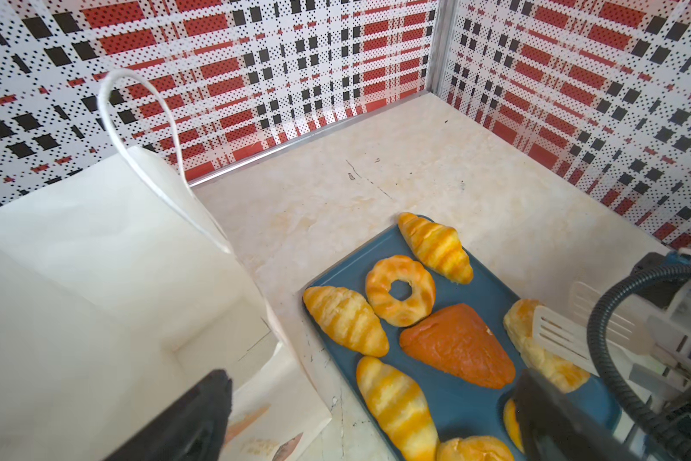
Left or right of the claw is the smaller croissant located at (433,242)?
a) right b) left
a) right
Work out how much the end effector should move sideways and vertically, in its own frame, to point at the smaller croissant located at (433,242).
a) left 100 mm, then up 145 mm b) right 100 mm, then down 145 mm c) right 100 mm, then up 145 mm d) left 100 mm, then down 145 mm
b) right 100 mm, then down 145 mm
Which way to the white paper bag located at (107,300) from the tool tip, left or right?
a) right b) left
b) left
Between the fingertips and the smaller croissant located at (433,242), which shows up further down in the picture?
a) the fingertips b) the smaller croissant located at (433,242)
a) the fingertips
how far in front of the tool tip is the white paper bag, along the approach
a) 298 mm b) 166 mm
b) 166 mm
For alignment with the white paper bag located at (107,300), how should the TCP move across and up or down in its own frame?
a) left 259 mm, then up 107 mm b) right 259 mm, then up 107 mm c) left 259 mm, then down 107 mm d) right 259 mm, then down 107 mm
c) left 259 mm, then down 107 mm
